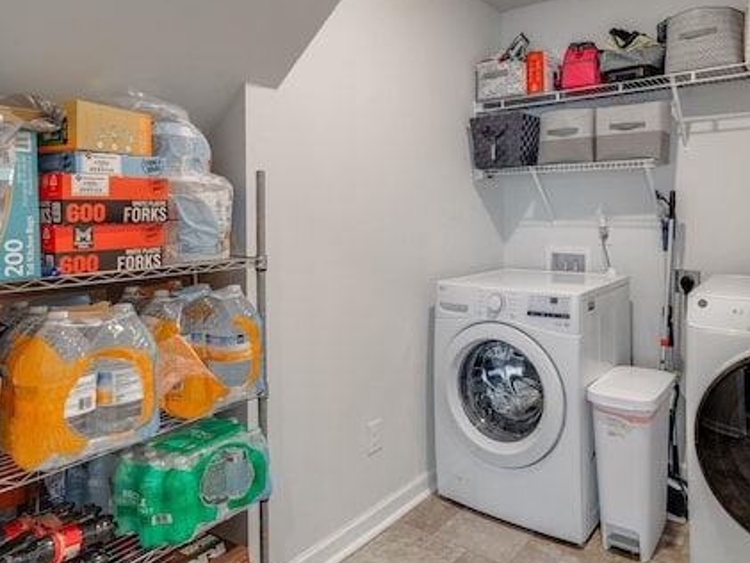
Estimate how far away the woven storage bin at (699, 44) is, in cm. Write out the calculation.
Opposite edges: (663, 40), (744, 40)
Actual size ≈ 32.6 cm
Size in the image = 744 - 663 = 81 px
Focal length ≈ 560 px
Distance = focal length · actual size / size in the image = 560 · 32.6 / 81 = 225.4 cm
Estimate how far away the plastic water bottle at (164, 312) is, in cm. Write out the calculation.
Opposite edges: (156, 290), (156, 334)
Actual size ≈ 11.9 cm
Size in the image = 334 - 290 = 44 px
Distance = focal length · actual size / size in the image = 560 · 11.9 / 44 = 151.5 cm
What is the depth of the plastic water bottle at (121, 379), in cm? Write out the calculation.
Opposite edges: (122, 304), (128, 430)
Actual size ≈ 28.9 cm
Size in the image = √((128 - 122)² + (430 - 304)²) = 126 px
Distance = focal length · actual size / size in the image = 560 · 28.9 / 126 = 128.4 cm
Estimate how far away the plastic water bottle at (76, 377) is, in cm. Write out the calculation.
Opposite edges: (55, 309), (83, 438)
Actual size ≈ 28.7 cm
Size in the image = √((83 - 55)² + (438 - 309)²) = 132 px
Distance = focal length · actual size / size in the image = 560 · 28.7 / 132 = 121.8 cm
